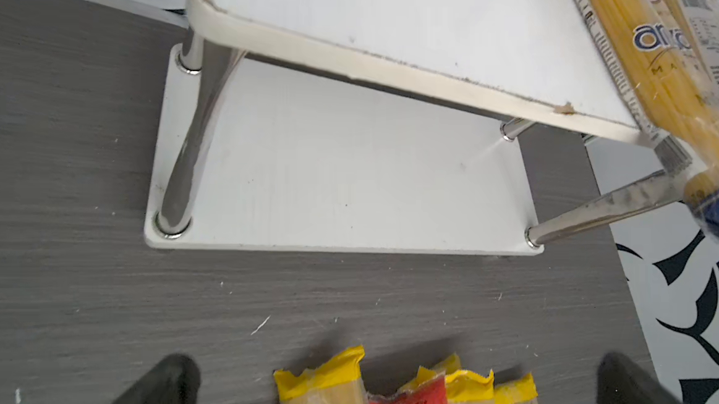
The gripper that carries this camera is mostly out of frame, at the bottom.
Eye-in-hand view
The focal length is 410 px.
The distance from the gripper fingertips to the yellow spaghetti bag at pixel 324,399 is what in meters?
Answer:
Roughly 0.348 m
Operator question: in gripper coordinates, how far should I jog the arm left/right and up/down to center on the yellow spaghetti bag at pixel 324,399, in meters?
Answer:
Left 0.060 m; down 0.289 m
